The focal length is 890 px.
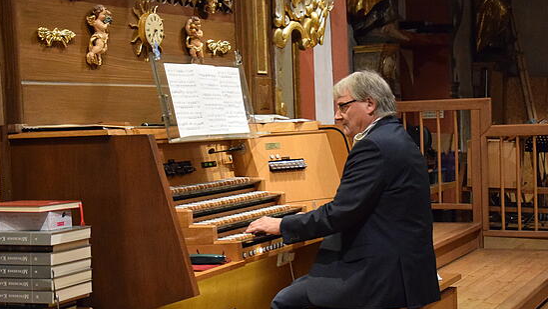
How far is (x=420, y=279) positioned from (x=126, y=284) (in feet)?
3.65

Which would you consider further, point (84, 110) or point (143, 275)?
point (84, 110)

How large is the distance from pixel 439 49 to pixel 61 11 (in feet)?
26.6

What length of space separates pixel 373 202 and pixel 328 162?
144 centimetres

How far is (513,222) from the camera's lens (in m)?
10.5

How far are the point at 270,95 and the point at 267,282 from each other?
1.08m

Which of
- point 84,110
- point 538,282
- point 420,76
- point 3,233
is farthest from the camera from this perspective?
point 420,76

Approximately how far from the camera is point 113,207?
332cm

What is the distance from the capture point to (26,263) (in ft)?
10.0

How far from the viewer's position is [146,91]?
4312 millimetres

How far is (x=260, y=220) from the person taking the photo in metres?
3.59

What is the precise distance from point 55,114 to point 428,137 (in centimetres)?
580

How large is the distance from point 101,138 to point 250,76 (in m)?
1.76

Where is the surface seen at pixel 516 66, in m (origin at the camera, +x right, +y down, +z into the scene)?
(3.60, -1.31, 13.16)

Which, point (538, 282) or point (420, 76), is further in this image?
point (420, 76)

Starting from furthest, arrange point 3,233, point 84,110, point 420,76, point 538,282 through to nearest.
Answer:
point 420,76
point 538,282
point 84,110
point 3,233

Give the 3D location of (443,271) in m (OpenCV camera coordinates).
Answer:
(1.19, 0.82, 6.23)

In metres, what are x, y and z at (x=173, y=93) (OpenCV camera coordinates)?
(-0.44, -0.26, 3.89)

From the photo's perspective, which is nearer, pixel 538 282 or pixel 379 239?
pixel 379 239

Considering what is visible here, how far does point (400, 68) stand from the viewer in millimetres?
11059

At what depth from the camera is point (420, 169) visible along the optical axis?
11.2 feet

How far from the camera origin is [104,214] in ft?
11.0

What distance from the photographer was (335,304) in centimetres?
336
